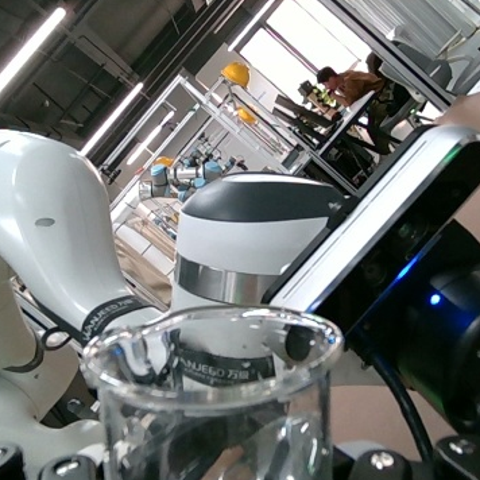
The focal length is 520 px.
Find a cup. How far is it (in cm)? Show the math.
Pixel: (212, 394)
Edges: (104, 424), (328, 424)
Size in the image = 328 - 104 = 224 px
True size ≈ 4.3 cm
Depth = focal length * true size / size in the image = 520 * 4.3 / 224 = 10.0 cm
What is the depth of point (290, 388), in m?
0.098
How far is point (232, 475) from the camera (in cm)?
9.4
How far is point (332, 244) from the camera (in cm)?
21.8
